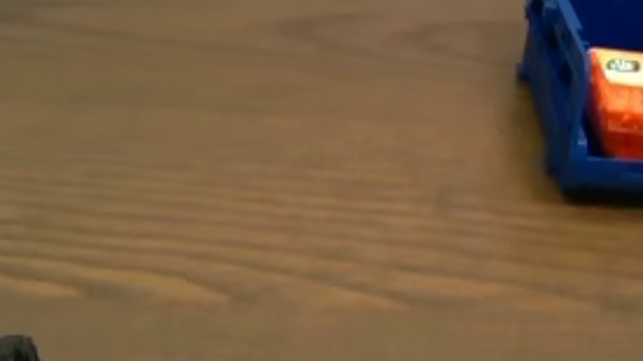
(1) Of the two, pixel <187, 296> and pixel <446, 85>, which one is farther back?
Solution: pixel <446, 85>
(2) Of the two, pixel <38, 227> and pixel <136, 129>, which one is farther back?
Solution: pixel <136, 129>
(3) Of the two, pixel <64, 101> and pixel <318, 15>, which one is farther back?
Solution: pixel <318, 15>
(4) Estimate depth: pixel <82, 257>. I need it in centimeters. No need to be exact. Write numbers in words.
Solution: thirty-five centimetres
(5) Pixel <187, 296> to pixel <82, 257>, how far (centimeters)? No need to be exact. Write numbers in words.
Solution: five centimetres
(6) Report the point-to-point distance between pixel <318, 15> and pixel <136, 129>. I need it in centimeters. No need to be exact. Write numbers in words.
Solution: eighteen centimetres
